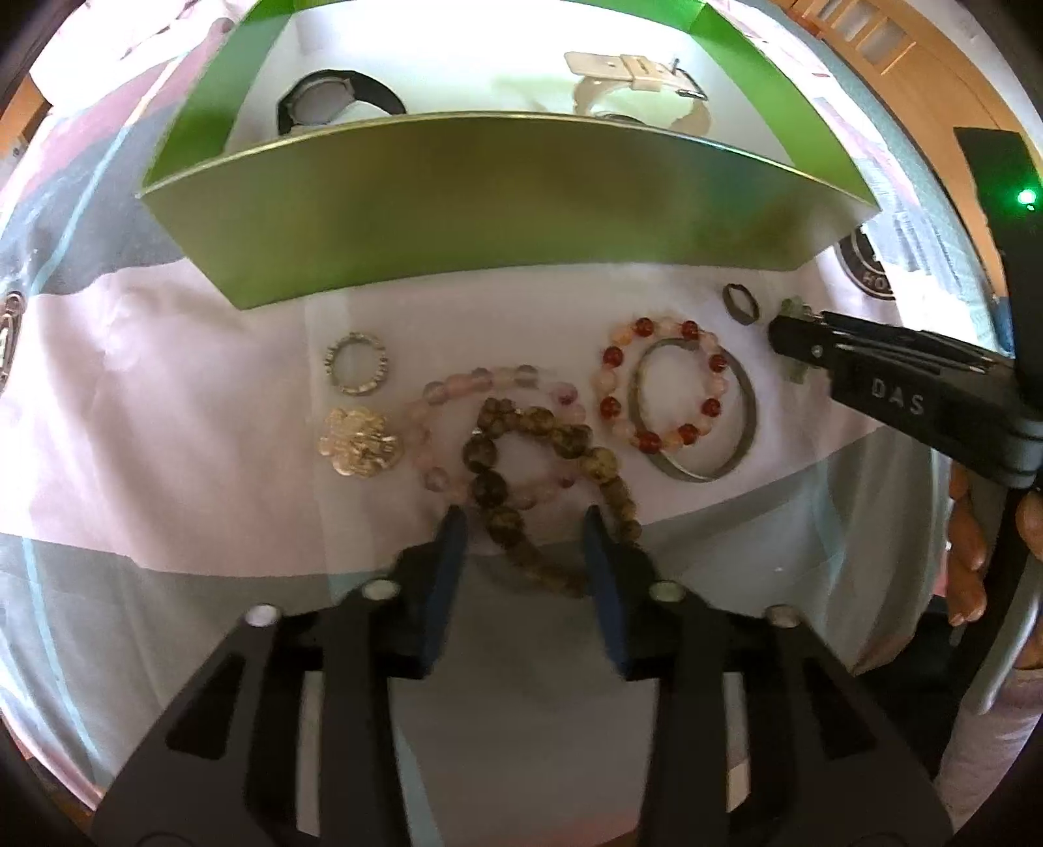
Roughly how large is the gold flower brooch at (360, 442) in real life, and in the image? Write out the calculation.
Actual span ≈ 2.2 cm
Opposite edges: (359, 477), (361, 408)
Span in the image = √((361 - 359)² + (477 - 408)²) = 69 px
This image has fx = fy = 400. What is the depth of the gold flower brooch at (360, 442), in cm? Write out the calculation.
Depth = focal length × actual span / span in the image = 400 × 2.2 / 69 = 12.8 cm
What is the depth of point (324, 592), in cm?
10.9
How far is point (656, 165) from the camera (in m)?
0.094
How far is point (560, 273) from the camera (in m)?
0.147
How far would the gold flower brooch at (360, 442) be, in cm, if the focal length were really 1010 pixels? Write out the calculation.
Depth = focal length × actual span / span in the image = 1010 × 2.2 / 69 = 32.2 cm
